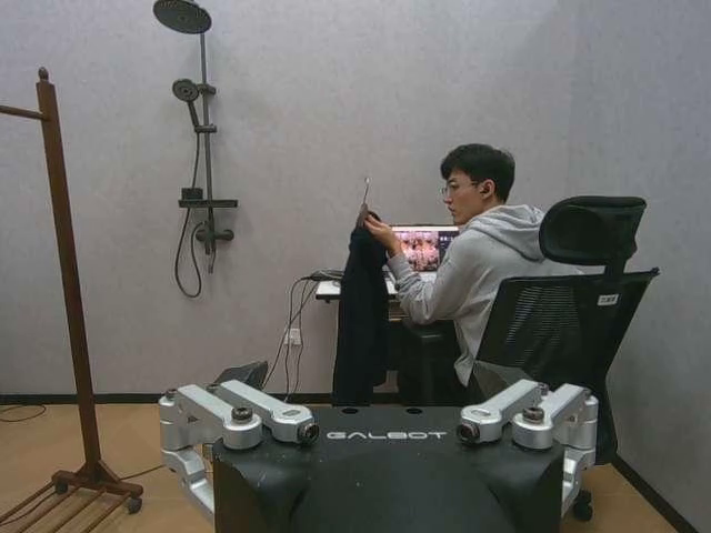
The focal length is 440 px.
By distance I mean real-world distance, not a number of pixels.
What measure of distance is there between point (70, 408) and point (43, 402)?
0.19 m

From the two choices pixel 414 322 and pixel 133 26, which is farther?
pixel 133 26

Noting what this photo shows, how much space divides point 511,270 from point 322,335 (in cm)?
132.0

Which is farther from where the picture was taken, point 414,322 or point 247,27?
point 247,27

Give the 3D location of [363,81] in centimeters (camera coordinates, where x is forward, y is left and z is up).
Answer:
(212.1, -6.0, 91.8)

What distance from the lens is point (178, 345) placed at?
2.35 metres

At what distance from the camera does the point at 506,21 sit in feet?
6.76

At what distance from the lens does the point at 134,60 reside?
6.961 ft

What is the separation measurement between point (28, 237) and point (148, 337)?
2.647 ft

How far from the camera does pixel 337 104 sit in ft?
7.02

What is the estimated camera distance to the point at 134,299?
2311mm

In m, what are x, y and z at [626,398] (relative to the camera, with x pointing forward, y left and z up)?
(1.721, -1.091, -0.512)

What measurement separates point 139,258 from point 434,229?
5.012ft

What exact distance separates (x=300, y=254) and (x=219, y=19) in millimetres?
1206

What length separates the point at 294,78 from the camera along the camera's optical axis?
212.3 centimetres

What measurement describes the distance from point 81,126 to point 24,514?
1.73 metres

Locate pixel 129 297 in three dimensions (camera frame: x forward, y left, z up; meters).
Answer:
(2.311, 1.183, -0.147)

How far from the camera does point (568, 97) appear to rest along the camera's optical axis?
2109 mm

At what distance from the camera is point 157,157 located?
219.3 centimetres

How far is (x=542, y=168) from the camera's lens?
2168mm

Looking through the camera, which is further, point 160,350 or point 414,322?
point 160,350
